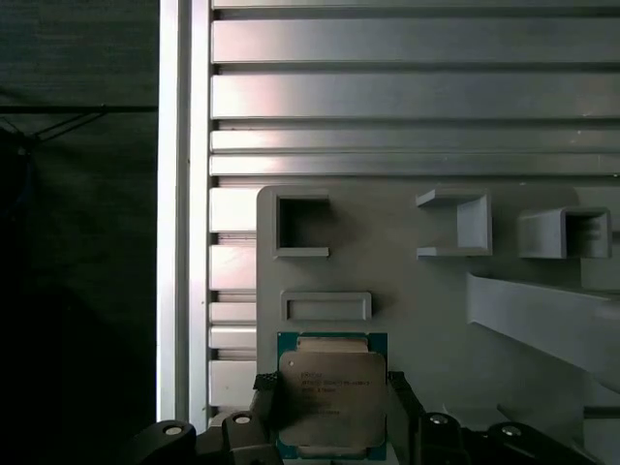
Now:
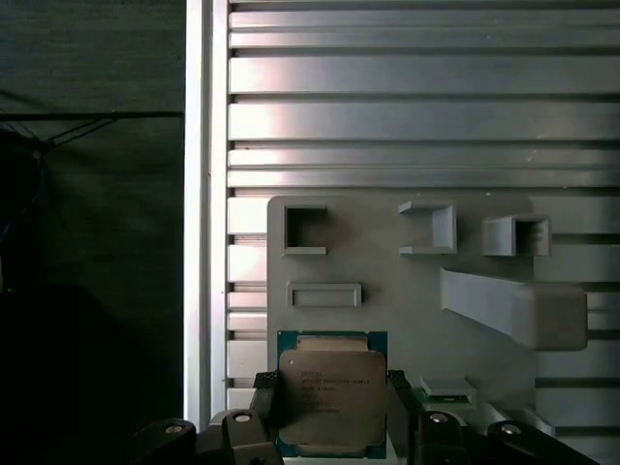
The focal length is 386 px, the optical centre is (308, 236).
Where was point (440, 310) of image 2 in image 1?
[466, 324]
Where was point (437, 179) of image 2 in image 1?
[462, 166]
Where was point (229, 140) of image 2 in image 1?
[211, 120]
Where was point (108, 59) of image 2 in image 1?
[99, 51]
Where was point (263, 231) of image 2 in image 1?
[253, 228]
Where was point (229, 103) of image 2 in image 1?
[211, 74]
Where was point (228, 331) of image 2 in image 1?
[209, 349]
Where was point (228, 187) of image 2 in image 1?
[210, 175]
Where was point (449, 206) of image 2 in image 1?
[482, 197]
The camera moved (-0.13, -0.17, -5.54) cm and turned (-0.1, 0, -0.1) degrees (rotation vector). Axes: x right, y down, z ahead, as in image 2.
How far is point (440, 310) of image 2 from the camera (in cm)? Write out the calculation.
Match in image 1: (466, 324)
Lens distortion: small
Without the rotation = (466, 324) rotated by (0.1, 0, 0.1) degrees = (466, 324)
Disparity in x = 466 − 440 = 26 px
Pixels from centre = 466 − 308 = 158 px
Depth = (focal length × move right − pixels from centre × move ahead) ÷ disparity = (386 × (-0.13) − 158 × (-5.54)) ÷ 26 = (-50.18 − (-875.32)) ÷ 26 = 825.14 ÷ 26 = 31.7 cm
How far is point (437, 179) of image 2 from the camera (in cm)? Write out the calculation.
Match in image 1: (462, 166)
Lens distortion: small
Without the rotation = (462, 166) rotated by (0.1, 0, 0.1) degrees = (462, 166)
Disparity in x = 462 − 437 = 25 px
Pixels from centre = 462 − 308 = 154 px
Depth = (focal length × move right − pixels from centre × move ahead) ÷ disparity = (386 × (-0.13) − 154 × (-5.54)) ÷ 25 = (-50.18 − (-853.16)) ÷ 25 = 802.98 ÷ 25 = 32.1 cm
